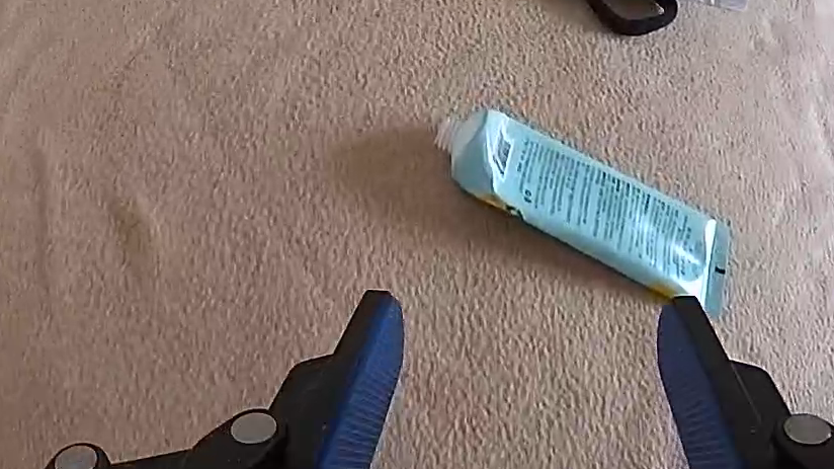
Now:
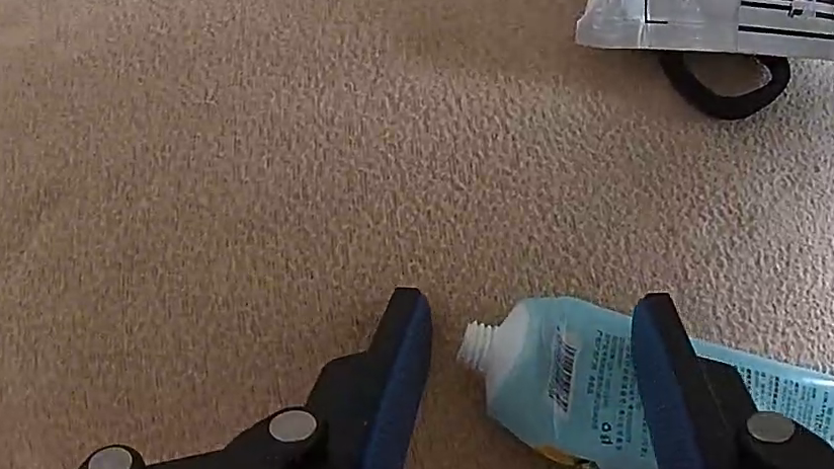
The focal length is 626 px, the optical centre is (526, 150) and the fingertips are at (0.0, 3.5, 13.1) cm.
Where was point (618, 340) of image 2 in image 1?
[540, 146]
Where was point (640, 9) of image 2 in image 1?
out of view
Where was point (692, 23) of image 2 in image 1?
out of view
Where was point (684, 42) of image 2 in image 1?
out of view
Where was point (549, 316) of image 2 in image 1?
[495, 119]
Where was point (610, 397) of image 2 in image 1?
[533, 175]
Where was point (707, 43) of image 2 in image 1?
out of view
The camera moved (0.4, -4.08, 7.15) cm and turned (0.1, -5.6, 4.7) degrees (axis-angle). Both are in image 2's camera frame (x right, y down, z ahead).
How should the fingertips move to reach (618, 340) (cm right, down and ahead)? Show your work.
Same point in image 1: (540, 146)
Lens distortion: small
Corrected for the turn = (540, 146) rotated by (-0.1, 5.6, -4.7) degrees = (601, 143)
Parallax in y = 143 − 340 = -197 px
Pixels from centre = 143 − 150 = -7 px
Depth = (focal length × move down − pixels from centre × move ahead) ÷ parallax = (626 × (-4.08) − (-7) × 7.15) ÷ (-197) = (-2554.08 − (-50.05)) ÷ (-197) = -2504.03 ÷ (-197) = 12.7 cm
Right of the camera = (x − centre x) × depth ÷ focal length = (618 − 526) × 12.7 ÷ 626 = 1.9 cm
Down from the camera = (y − centre y) × depth ÷ focal length = (340 − 150) × 12.7 ÷ 626 = 3.9 cm
From the fingertips = (right, down, depth) − fingertips = (1.9, 3.9, 12.7) − (0.0, 3.5, 13.1) = (1.9, 0.4, -0.4) cm
Would the fingertips close on that exact spot? yes
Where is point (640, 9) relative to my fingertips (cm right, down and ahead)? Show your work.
Same point in image 1: out of view, so can't triangulate
Estimated depth ≈ 15.7 cm
Right of the camera = (x − centre x) × depth ÷ focal length = (640 − 526) × 15.7 ÷ 626 = 2.9 cm
Down from the camera = (y − centre y) × depth ÷ focal length = (9 − 150) × 15.7 ÷ 626 = -3.5 cm
From the fingertips = (right, down, depth) − fingertips = (2.9, -3.5, 15.7) − (0.0, 3.5, 13.1) = (2.9, -7.0, 2.6) cm
Would the fingertips close on that exact spot? no
